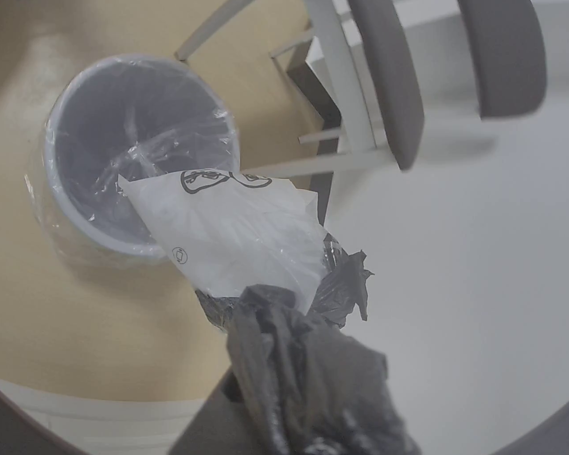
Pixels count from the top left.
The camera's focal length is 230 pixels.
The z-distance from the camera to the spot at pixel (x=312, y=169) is 399 mm.
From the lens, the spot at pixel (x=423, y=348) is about 474 mm away.
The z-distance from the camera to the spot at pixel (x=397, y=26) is 328 mm.
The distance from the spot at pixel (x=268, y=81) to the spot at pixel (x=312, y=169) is 477 mm.
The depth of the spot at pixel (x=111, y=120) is 233 mm.
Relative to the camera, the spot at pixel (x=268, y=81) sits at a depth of 667 mm.
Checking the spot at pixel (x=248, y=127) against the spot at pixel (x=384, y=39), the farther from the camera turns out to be the spot at pixel (x=248, y=127).
